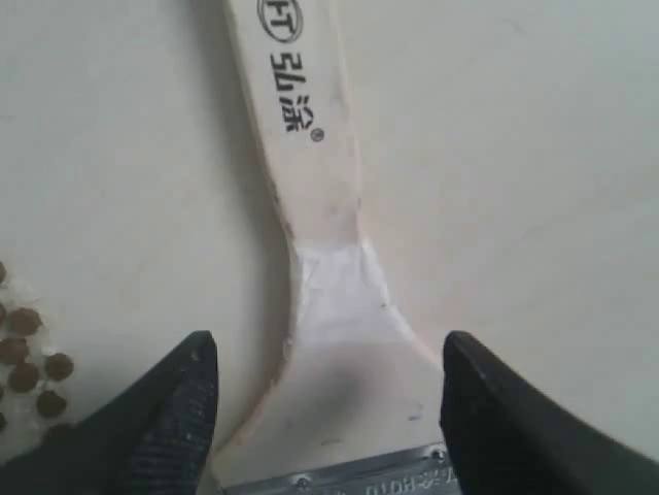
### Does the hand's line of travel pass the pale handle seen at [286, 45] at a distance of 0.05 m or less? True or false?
false

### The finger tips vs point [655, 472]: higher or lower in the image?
higher

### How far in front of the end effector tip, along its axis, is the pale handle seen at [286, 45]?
0.028 m

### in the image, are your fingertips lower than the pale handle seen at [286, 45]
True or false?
true

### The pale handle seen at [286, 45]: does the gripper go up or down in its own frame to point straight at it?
up

